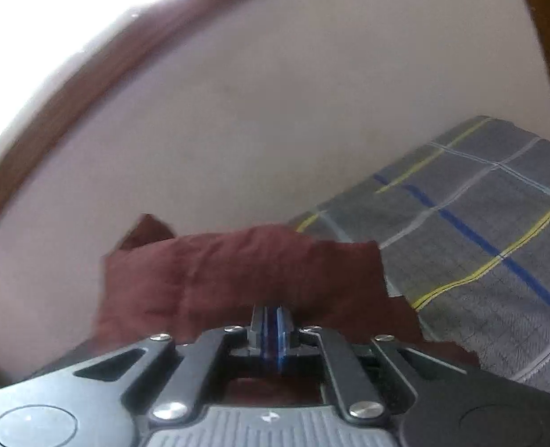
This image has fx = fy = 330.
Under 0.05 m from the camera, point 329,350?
no

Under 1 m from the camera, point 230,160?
yes

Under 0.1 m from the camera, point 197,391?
yes

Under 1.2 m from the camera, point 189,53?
yes

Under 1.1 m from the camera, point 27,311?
yes

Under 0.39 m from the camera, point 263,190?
no

